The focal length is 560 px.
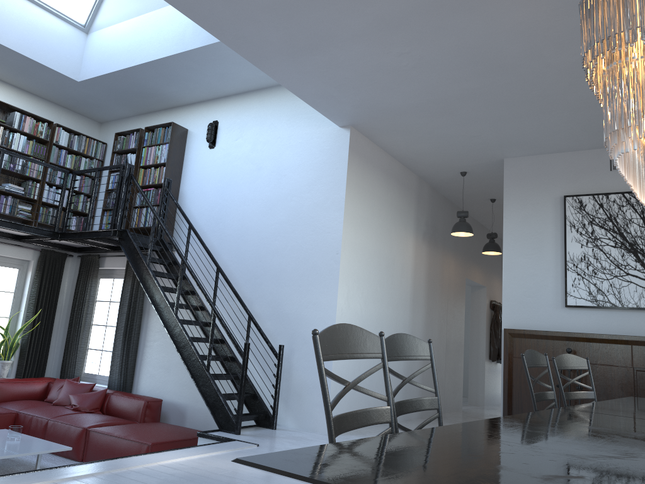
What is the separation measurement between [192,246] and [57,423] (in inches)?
95.1

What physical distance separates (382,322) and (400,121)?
7.98 feet

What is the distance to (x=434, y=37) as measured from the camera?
174 inches

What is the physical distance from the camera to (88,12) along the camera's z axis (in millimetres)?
7351

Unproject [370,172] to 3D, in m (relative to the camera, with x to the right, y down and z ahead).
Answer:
(0.57, -0.57, 6.68)

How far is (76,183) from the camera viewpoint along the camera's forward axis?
8193 millimetres

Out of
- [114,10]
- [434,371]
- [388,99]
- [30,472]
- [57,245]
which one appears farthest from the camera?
[57,245]

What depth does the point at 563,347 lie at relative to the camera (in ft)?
20.0

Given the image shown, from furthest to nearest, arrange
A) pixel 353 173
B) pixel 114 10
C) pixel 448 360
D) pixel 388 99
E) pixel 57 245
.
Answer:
pixel 448 360 > pixel 57 245 > pixel 114 10 > pixel 353 173 > pixel 388 99

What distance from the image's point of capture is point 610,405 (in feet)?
9.51

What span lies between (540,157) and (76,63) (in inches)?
239

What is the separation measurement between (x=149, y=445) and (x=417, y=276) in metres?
4.09

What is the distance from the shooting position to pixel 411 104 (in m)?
5.65

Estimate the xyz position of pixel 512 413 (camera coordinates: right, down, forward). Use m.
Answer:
(2.11, 2.15, 6.21)

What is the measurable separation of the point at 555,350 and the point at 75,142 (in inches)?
277

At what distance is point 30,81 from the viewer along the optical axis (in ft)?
24.8

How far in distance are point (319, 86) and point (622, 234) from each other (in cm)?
363

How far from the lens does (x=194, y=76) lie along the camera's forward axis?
22.9ft

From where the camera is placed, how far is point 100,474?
3.41 metres

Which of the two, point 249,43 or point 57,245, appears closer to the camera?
point 249,43

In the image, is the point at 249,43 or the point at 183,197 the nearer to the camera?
the point at 249,43

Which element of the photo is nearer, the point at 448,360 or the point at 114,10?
the point at 114,10

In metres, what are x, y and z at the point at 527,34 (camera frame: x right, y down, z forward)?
(1.56, -1.41, 4.26)
